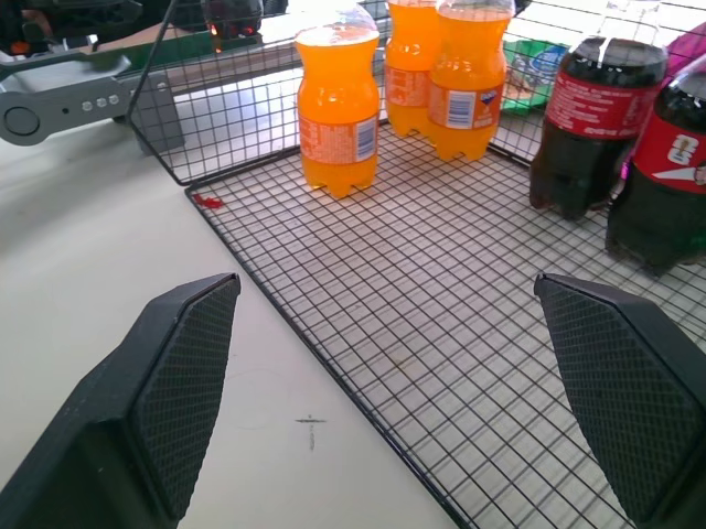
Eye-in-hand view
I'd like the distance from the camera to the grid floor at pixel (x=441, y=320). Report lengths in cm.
Looking through the camera, the grid floor at pixel (x=441, y=320) is about 26.3 cm away.
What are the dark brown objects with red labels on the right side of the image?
They are bottles of a dark soft drink.
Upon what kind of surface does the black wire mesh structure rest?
It rests on a plain white surface.
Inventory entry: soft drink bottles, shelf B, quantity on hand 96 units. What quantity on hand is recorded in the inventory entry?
96 units
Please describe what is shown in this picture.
The picture shows bottles of orange and dark soft drinks standing in a black wire mesh basket on a white surface, with two dark gripper fingers in the foreground.
